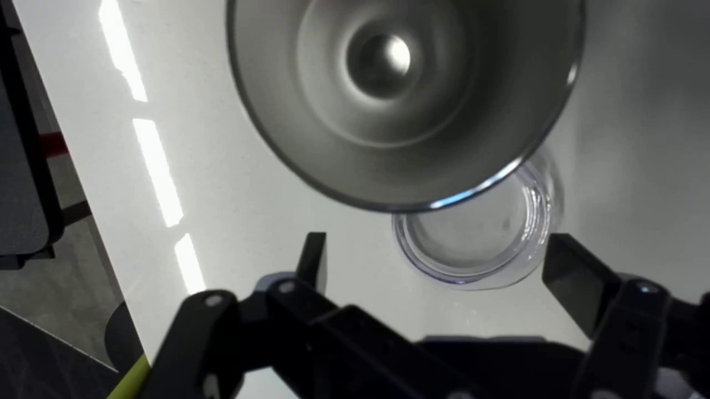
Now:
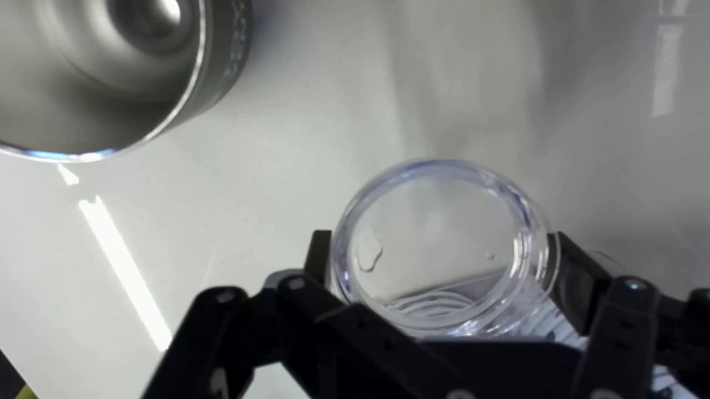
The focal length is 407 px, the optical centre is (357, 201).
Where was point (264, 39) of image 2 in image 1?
hidden
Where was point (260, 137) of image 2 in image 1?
hidden
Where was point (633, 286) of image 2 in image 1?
on the gripper
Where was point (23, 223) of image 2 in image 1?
[204, 256]
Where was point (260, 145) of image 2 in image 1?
hidden
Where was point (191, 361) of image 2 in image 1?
on the gripper
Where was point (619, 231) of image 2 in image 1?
out of view
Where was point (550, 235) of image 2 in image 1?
on the gripper
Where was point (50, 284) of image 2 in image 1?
hidden
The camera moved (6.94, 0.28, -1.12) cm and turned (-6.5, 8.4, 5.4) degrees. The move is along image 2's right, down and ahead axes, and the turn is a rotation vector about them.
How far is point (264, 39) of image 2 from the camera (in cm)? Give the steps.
In image 1: hidden, so can't triangulate
Depth: about 20.7 cm
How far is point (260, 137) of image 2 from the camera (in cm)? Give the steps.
In image 1: hidden, so can't triangulate
Depth: about 22.6 cm
